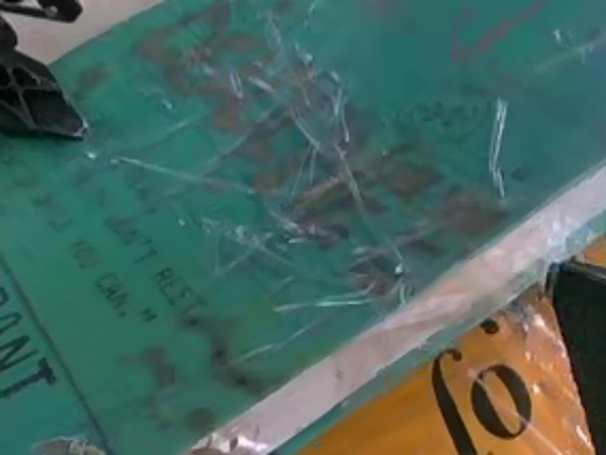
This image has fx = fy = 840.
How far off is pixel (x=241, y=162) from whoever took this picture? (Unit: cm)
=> Around 24.6cm.
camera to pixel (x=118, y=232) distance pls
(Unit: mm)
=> Pixel (x=118, y=232) sits about 235mm away.
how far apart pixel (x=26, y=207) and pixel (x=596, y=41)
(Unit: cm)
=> ~17.3cm
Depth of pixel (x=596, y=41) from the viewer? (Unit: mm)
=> Approximately 251mm.
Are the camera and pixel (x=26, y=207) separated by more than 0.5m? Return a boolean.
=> false
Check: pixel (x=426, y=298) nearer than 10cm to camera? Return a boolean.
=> false
